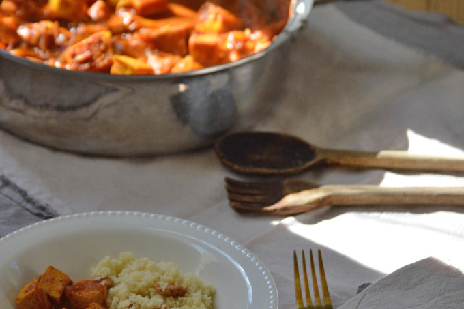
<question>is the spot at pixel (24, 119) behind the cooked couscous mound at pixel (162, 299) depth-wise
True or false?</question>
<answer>True</answer>
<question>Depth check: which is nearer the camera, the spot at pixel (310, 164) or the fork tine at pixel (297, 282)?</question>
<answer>The fork tine at pixel (297, 282).</answer>
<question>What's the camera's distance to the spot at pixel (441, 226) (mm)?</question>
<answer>About 814 millimeters from the camera.</answer>
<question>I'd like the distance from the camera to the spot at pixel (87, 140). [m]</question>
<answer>It's about 0.893 meters away.</answer>
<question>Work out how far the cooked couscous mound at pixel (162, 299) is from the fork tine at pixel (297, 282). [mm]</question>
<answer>My estimate is 104 millimeters.</answer>
